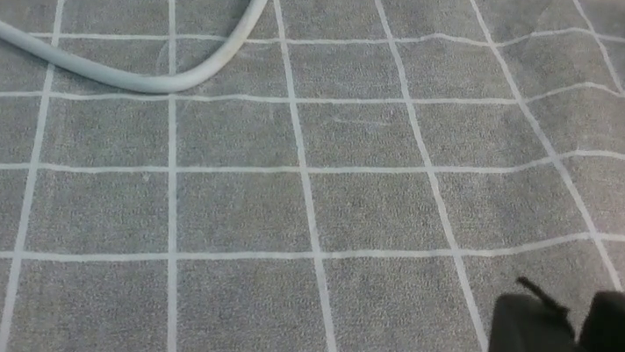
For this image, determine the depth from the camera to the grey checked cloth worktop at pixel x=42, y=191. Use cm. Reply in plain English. It's 25.3cm away.
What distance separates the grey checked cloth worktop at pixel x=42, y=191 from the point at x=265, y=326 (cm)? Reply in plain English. Close to 8.5cm.
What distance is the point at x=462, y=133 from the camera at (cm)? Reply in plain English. The point at x=462, y=133 sits about 31.8cm away.
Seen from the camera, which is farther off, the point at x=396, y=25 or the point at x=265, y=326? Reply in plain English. The point at x=396, y=25 is further away.
